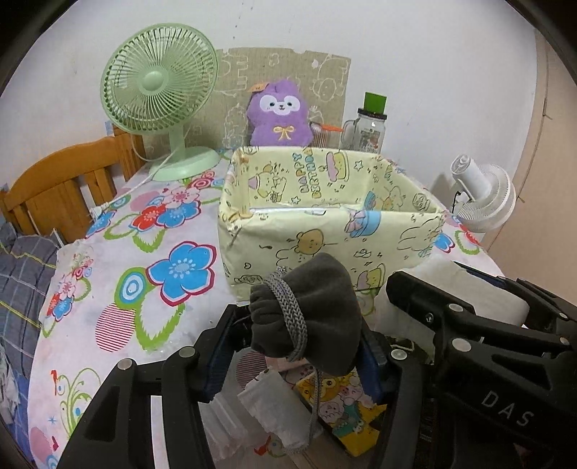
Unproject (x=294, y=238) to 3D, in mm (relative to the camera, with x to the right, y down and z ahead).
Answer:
(3, -9, 149)

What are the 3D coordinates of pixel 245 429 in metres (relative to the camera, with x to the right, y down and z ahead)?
(-0.034, 0.131, 0.123)

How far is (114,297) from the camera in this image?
191 mm

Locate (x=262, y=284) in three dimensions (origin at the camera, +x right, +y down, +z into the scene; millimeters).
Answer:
(-13, 15, 101)

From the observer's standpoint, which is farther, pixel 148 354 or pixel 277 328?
pixel 148 354

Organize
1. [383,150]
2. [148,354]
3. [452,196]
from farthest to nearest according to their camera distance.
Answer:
[452,196]
[383,150]
[148,354]

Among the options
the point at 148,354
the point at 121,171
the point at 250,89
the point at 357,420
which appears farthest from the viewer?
the point at 121,171

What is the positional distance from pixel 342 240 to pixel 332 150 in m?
0.161

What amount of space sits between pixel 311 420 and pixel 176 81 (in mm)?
453

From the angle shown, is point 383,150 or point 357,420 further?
point 383,150

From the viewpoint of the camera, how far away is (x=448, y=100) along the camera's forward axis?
48.2 cm

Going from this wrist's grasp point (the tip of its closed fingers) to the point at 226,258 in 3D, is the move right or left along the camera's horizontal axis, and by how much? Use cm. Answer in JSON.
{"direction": "left", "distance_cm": 4.8}

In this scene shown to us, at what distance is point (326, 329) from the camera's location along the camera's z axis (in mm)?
84

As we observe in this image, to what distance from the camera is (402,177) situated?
0.732 ft

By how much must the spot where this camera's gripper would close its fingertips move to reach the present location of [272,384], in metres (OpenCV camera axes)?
(-0.013, 0.058, 0.006)

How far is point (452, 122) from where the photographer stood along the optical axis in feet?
1.775

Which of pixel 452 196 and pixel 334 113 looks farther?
pixel 452 196

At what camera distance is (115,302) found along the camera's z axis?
0.186 m

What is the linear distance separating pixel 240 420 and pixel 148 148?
66.0cm

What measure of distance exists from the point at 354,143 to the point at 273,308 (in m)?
0.506

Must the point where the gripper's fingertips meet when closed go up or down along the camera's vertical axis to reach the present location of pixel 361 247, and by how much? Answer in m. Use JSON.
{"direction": "up", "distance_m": 0.039}

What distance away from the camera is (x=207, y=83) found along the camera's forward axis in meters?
0.281

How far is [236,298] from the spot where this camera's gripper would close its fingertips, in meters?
0.092

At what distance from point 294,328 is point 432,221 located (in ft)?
0.515

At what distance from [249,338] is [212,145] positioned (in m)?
0.579

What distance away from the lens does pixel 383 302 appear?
123mm

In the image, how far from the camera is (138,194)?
0.352 m
